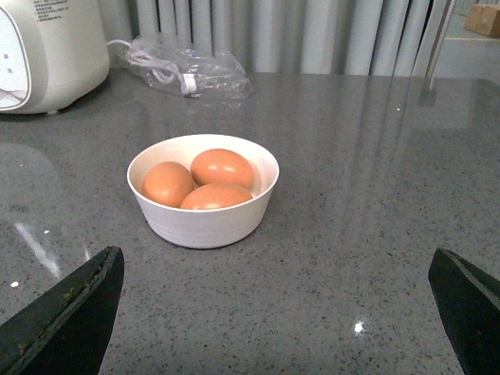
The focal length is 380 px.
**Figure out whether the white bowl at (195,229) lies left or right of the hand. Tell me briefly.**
That's left.

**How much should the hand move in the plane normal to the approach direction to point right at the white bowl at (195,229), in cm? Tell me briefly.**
Go 3.8 cm to the left and 9.2 cm down.

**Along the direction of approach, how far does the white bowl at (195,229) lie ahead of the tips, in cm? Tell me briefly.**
Approx. 13.0 cm.

